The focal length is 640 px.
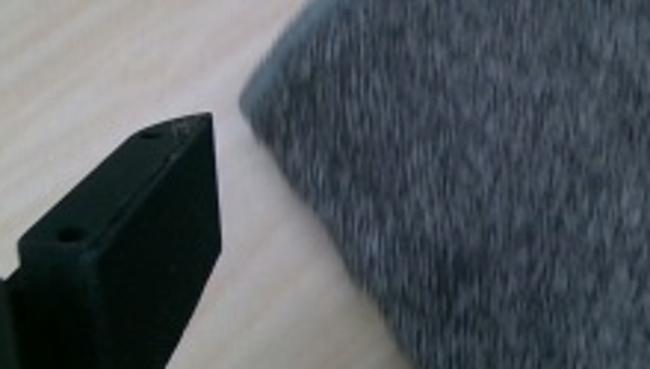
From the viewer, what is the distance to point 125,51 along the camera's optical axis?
0.202 meters

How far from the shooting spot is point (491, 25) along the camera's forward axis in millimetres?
180

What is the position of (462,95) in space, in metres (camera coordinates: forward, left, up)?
(0.177, -0.039, 0.025)

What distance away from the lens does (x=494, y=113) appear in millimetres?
174

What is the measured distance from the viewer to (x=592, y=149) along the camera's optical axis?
167 mm

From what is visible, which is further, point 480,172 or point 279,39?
point 279,39

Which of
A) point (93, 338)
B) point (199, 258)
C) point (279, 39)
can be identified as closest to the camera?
point (93, 338)

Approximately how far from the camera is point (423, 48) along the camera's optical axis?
183mm

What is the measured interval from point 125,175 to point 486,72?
12.3 cm

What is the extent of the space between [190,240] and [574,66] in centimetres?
12.8

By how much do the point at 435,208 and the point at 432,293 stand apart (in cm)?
2.2

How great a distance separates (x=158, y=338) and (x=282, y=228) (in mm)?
100

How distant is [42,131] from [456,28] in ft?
0.418

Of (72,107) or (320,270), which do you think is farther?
(72,107)

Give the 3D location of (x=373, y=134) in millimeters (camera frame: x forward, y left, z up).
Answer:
(179, -14, 14)

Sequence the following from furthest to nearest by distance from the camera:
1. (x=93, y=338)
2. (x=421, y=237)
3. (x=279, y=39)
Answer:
(x=279, y=39), (x=421, y=237), (x=93, y=338)

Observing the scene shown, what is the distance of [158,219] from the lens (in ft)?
0.262

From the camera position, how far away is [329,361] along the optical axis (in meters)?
0.172

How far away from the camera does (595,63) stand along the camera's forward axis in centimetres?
17.3

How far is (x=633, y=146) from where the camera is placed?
0.165 m

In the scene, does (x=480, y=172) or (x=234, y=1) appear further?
(x=234, y=1)

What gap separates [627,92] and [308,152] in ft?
0.298

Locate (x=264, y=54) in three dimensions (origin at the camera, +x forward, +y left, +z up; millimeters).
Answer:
(193, 18, 39)
